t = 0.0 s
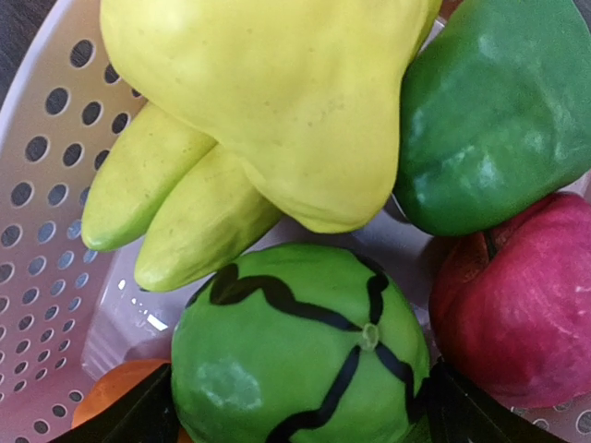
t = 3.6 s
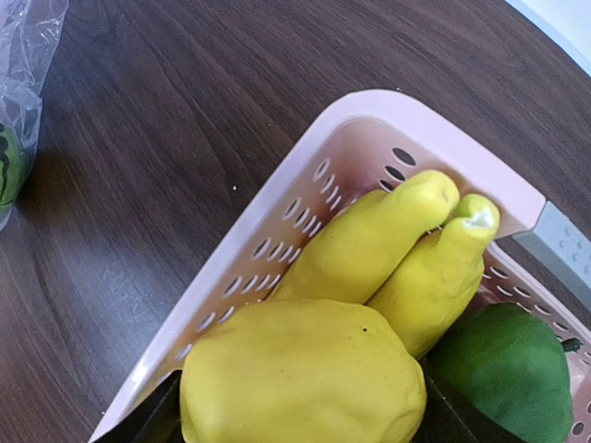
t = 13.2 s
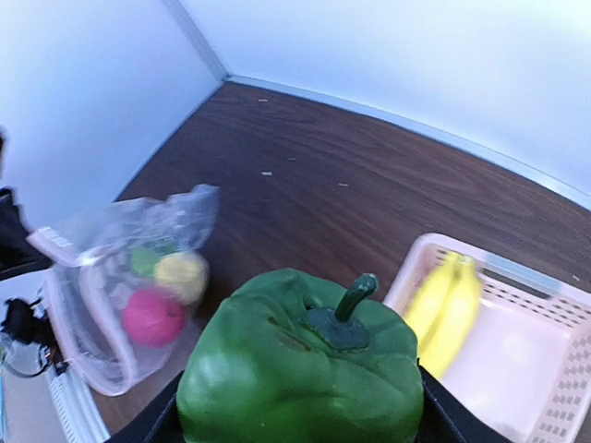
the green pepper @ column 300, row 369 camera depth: 65 millimetres
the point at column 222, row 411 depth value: 61 millimetres
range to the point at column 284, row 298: 87 millimetres
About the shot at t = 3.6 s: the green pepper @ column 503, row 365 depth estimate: 80 millimetres
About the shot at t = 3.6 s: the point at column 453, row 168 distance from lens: 77 millimetres
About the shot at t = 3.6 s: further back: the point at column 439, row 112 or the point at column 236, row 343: The point at column 439, row 112
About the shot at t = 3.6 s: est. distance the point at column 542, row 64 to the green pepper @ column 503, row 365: 193 millimetres
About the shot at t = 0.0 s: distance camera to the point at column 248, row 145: 63 millimetres
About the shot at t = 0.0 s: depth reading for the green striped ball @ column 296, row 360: 65 millimetres
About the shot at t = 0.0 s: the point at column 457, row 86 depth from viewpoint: 67 millimetres
